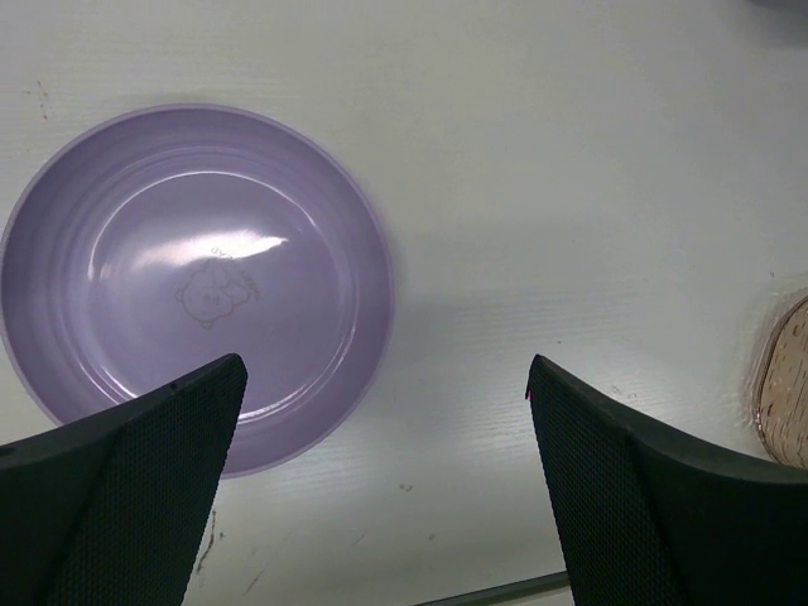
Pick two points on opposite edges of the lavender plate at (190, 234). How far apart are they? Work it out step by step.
Physical span ≈ 19.8 cm
Edges: (9, 222), (386, 339)
Span in the image = √((386 − 9)² + (339 − 222)²) = 395 px
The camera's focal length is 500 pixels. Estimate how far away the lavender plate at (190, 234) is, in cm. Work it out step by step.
Depth = focal length × physical span / span in the image = 500 × 19.8 / 395 = 25.1 cm
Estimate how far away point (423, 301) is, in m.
0.31
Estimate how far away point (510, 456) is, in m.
0.33
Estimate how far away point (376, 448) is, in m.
0.31
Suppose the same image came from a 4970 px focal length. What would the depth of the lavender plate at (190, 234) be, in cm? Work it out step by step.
Depth = focal length × physical span / span in the image = 4970 × 19.8 / 395 = 249.1 cm
